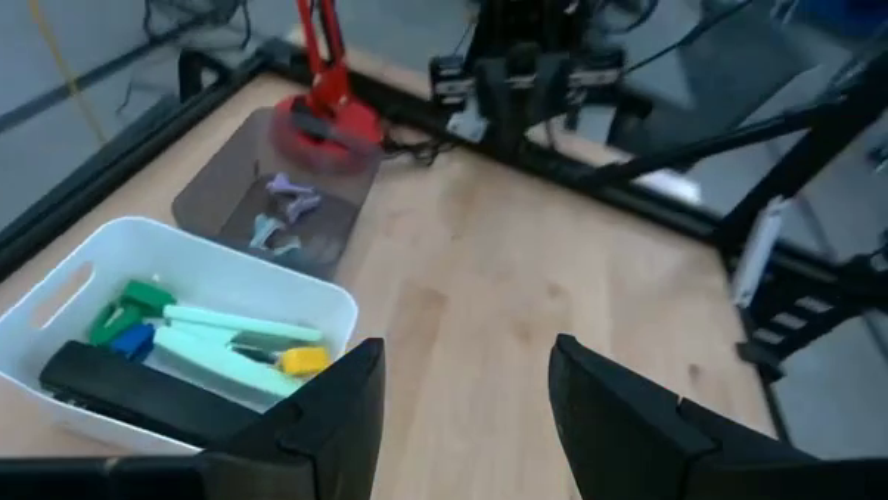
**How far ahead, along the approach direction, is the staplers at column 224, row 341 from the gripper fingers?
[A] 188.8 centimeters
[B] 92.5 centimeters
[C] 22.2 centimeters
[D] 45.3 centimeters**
C

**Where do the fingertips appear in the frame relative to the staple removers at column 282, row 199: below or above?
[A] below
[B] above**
A

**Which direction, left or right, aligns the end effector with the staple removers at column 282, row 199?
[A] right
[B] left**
B

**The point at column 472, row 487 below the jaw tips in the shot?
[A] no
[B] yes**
B

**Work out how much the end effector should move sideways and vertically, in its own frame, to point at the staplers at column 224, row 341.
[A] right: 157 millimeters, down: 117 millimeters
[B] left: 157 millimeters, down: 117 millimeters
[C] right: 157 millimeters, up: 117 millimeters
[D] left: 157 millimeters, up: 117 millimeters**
B

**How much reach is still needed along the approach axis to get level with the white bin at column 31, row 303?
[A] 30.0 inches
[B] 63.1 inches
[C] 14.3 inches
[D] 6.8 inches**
D

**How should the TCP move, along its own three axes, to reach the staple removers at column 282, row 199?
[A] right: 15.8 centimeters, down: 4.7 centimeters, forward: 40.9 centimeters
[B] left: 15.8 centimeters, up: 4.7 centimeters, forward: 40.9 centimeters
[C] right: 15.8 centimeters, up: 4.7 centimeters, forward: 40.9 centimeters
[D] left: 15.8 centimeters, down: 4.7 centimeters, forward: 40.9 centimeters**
D

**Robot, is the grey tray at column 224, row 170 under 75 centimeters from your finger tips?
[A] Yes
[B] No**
A

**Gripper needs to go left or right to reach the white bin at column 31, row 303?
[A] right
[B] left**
B

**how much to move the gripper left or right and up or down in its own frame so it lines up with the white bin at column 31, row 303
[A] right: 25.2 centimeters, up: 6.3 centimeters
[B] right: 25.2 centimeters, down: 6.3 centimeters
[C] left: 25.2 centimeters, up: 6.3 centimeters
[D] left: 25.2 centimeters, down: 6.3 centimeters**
D

